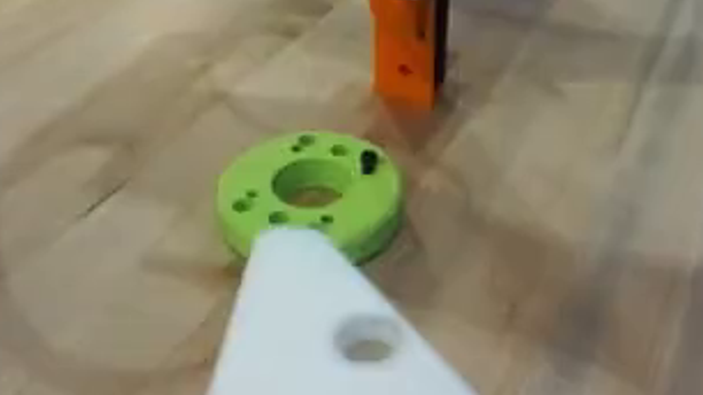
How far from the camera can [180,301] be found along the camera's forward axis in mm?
386

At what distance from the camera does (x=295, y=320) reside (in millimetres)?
140

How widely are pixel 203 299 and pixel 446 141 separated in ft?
0.537

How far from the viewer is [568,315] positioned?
1.214 feet

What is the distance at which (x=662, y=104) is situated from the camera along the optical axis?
49.5 centimetres

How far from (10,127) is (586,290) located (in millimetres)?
324

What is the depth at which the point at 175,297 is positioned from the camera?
1.274 feet

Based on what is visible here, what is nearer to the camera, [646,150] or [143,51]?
[646,150]

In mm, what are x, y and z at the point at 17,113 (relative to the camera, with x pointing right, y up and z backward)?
(-185, 48, -500)

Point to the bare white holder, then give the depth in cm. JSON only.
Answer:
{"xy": [329, 382], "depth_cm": 13.0}

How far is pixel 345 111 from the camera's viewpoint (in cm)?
49.5

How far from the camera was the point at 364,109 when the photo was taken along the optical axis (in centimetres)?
49.7

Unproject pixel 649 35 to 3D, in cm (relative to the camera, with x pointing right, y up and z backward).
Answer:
(20.8, 11.3, -55.9)

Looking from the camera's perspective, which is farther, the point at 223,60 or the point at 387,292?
the point at 223,60

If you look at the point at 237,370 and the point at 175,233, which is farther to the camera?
the point at 175,233

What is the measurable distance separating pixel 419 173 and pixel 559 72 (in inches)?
5.50

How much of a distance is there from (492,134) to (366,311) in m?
0.348

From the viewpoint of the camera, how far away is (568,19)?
1.896ft
